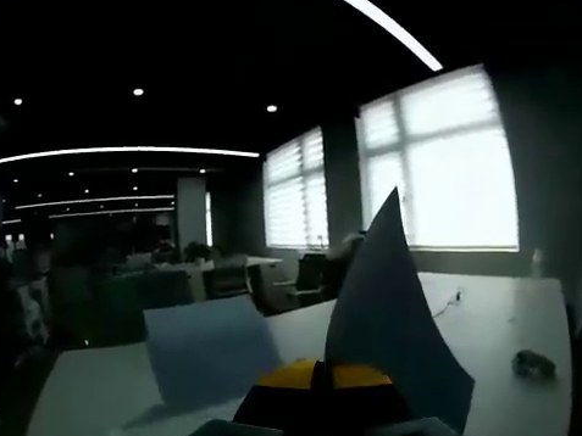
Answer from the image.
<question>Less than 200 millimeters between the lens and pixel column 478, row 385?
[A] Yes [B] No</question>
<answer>[B]</answer>
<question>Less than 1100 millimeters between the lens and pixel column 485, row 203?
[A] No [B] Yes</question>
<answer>[A]</answer>
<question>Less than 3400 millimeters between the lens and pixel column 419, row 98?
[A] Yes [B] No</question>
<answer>[A]</answer>
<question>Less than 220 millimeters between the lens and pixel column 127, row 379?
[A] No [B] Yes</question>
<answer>[A]</answer>
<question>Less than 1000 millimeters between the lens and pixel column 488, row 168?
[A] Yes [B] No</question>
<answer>[B]</answer>
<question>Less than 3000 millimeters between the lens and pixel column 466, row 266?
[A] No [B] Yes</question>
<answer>[B]</answer>
